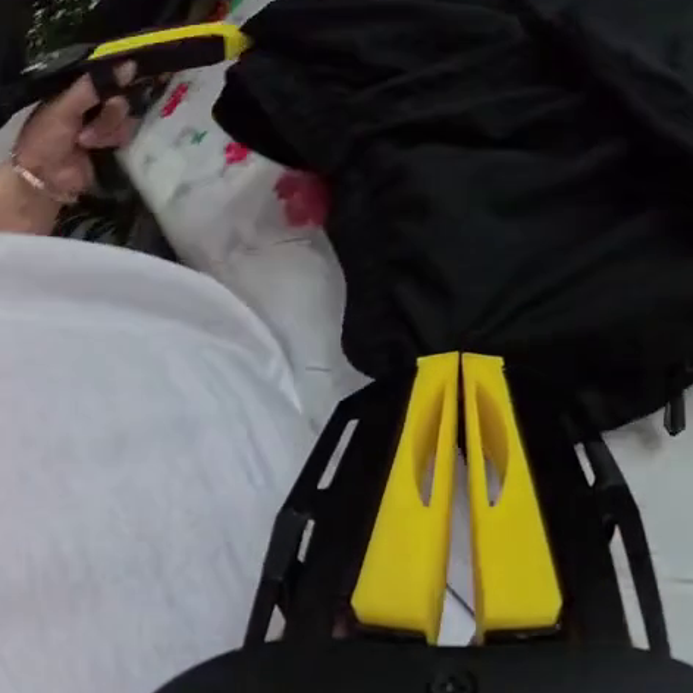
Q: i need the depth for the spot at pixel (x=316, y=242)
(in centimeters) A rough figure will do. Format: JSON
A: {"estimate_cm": 38}
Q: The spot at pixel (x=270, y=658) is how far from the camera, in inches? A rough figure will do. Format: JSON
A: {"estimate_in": 2}
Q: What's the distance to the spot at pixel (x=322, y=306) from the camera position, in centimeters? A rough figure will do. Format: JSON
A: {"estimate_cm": 35}
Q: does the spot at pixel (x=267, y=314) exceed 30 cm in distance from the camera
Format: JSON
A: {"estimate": true}
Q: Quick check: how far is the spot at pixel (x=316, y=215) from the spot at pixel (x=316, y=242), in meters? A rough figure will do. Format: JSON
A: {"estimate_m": 0.03}
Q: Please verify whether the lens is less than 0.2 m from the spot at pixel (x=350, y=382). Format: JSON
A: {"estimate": false}
